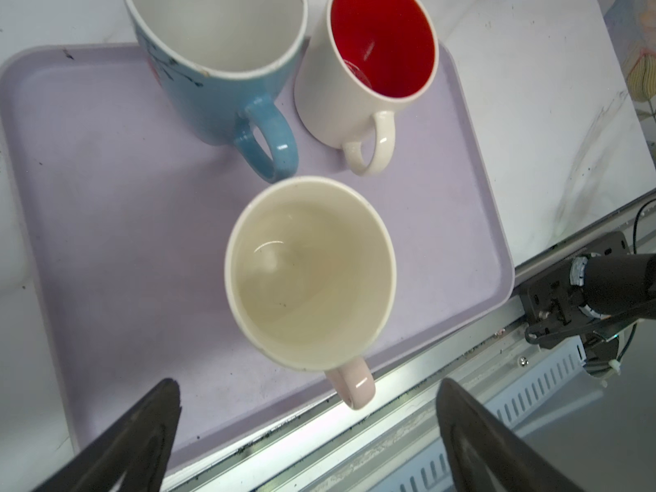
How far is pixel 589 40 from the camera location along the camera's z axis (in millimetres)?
425

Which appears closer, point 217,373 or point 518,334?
point 217,373

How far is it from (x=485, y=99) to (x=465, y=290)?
20.9 cm

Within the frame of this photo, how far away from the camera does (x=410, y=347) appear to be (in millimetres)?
249

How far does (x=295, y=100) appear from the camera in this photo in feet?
0.750

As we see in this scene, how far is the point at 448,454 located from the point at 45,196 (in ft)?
0.822

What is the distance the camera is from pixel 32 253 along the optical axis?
156 mm

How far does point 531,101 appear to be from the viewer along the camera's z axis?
36.2 centimetres

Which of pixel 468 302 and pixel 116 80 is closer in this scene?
pixel 116 80

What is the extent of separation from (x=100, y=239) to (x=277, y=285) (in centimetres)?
12.4

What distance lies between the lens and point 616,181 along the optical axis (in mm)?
412

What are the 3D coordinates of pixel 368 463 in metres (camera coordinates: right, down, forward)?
(0.032, 0.169, 0.237)

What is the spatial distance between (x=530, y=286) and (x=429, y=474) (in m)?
0.203

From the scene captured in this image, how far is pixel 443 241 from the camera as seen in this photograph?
0.285m

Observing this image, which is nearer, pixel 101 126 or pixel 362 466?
pixel 101 126

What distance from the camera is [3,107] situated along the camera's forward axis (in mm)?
159

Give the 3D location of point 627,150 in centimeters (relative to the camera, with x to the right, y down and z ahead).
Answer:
(43.0, -12.9, 43.0)

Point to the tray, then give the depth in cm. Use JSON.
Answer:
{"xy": [89, 192], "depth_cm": 17.4}

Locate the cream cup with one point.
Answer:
(310,273)
